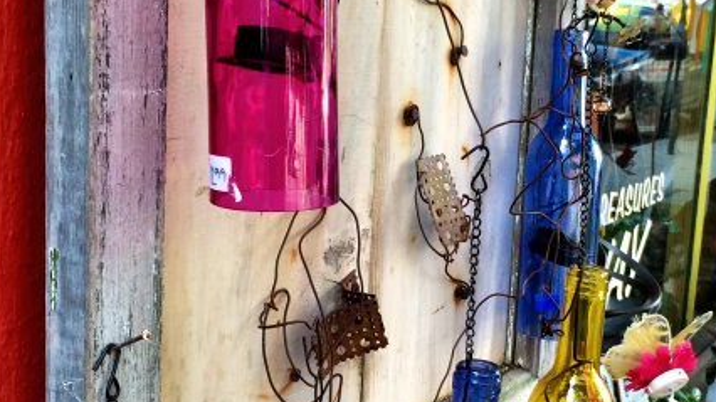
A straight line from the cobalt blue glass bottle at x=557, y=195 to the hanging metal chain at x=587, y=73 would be 0.13 meters long.
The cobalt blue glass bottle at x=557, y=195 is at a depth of 1.34 meters.
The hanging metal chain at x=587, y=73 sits 1.25 meters from the camera.
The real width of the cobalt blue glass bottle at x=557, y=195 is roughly 0.06 meters.
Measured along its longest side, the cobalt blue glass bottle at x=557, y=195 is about 0.26 meters.
